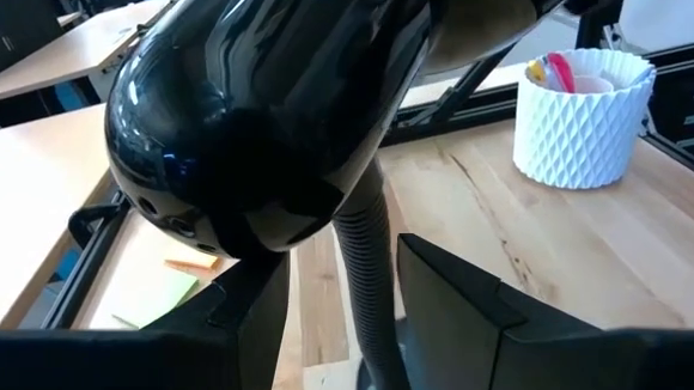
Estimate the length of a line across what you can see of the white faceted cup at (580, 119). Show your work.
Actual span ≈ 16.0 cm
Opposite edges: (571, 188), (591, 49)
Apparent span = √((591 − 571)² + (188 − 49)²) = 140 px
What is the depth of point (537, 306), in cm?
6.5
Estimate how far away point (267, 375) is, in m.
0.078
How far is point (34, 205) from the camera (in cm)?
74.4
